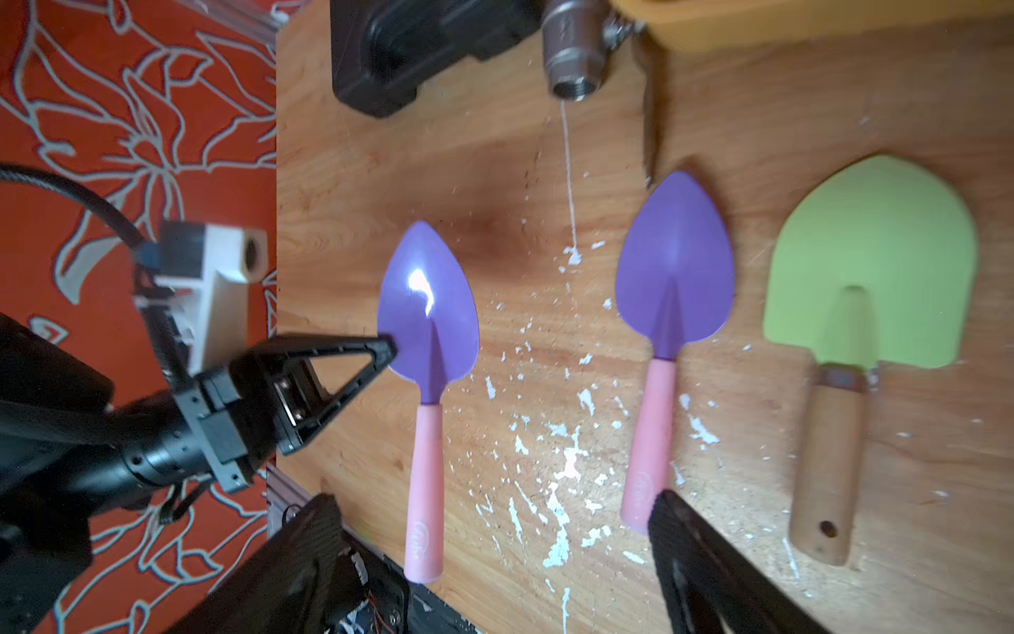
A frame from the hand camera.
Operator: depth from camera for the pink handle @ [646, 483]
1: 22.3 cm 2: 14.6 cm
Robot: 1
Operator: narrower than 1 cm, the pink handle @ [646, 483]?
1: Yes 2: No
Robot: 2
